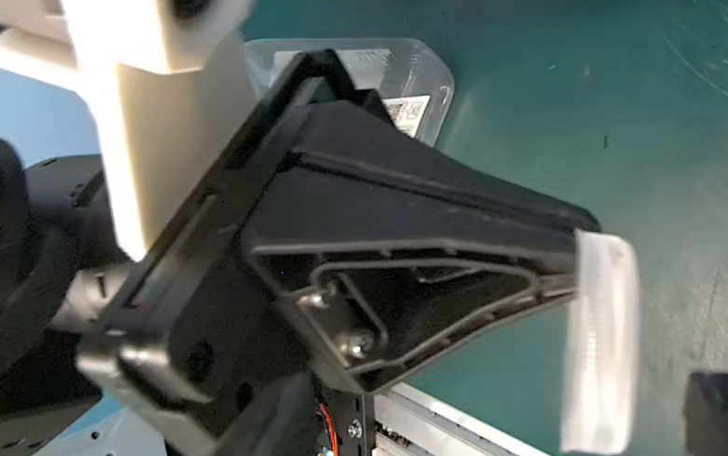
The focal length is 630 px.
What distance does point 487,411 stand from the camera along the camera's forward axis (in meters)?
0.448

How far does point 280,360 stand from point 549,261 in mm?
75

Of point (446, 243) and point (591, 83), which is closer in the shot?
point (446, 243)

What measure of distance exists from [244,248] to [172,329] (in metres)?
0.021

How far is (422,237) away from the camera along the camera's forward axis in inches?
6.00

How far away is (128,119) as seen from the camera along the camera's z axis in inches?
5.80

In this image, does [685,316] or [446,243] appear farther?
[685,316]

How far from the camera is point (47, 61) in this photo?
164 mm

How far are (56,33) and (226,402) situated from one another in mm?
88

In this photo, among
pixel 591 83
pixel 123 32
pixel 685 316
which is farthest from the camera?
pixel 591 83

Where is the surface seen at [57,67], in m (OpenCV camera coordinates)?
(-0.072, -0.038, 0.163)

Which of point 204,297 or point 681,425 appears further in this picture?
point 681,425

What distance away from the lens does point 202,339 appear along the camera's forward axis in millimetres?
160

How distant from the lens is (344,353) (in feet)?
0.589

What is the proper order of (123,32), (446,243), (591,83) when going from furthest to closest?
1. (591,83)
2. (446,243)
3. (123,32)

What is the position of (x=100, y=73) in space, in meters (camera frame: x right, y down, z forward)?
(-0.054, -0.031, 0.141)

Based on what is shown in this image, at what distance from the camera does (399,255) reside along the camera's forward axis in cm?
15.7

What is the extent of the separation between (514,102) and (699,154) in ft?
0.412

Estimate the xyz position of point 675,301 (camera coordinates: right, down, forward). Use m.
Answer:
(0.156, 0.034, 0.307)

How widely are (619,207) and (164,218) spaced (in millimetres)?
243

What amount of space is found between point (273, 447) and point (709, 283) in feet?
0.859

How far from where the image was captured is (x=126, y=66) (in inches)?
5.45

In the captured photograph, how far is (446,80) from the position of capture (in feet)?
1.380
